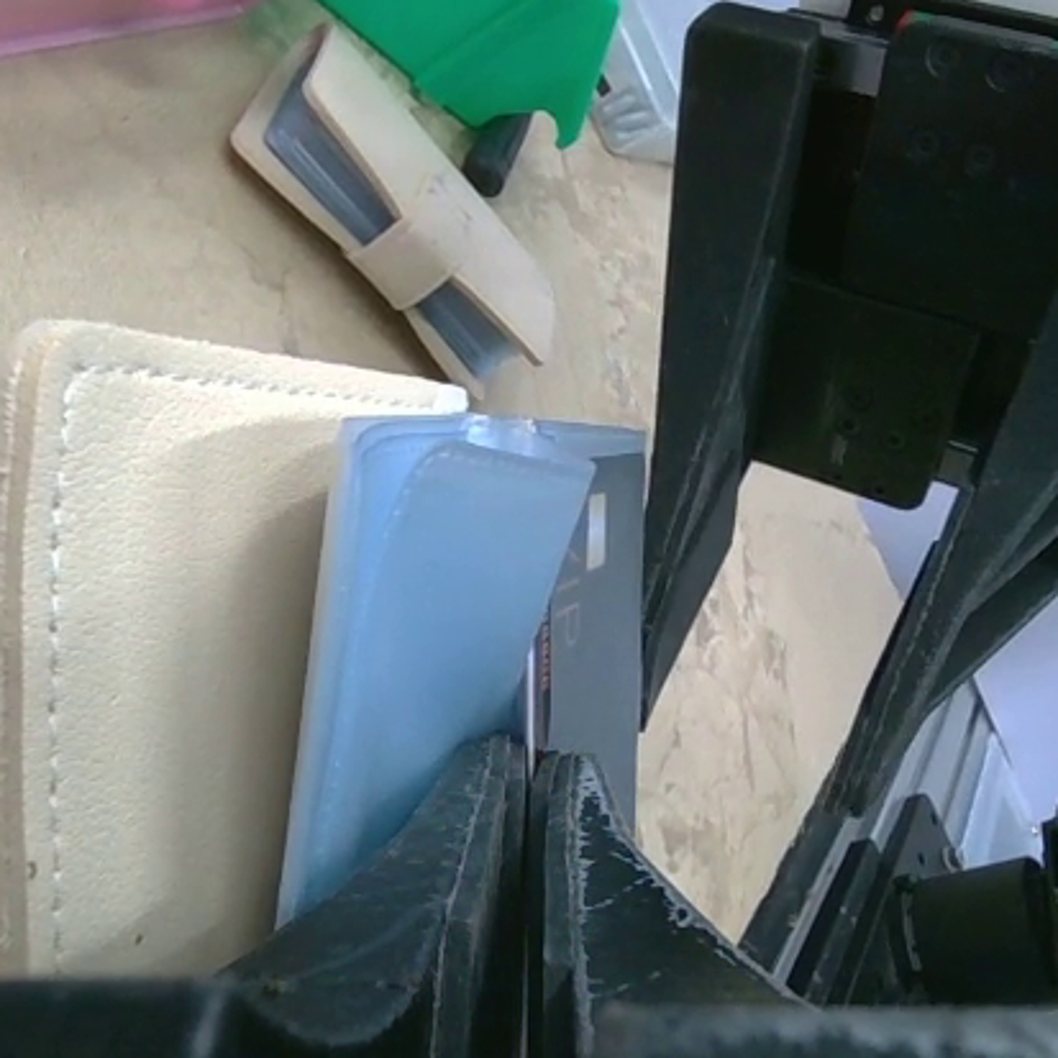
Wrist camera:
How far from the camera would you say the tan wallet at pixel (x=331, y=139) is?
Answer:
~295 mm
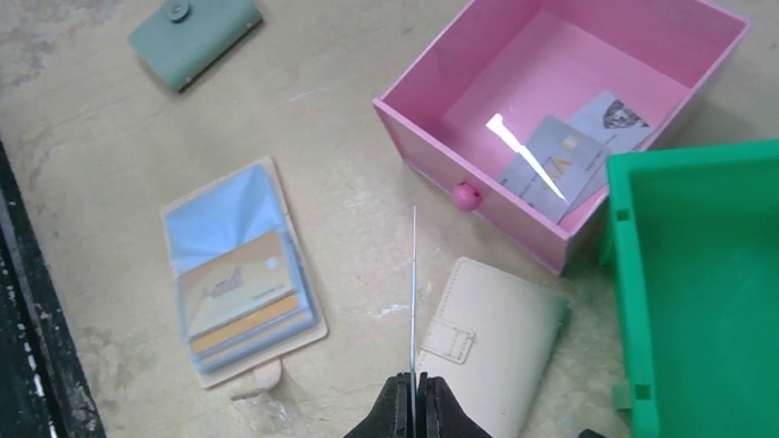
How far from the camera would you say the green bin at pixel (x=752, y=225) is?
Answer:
~307 mm
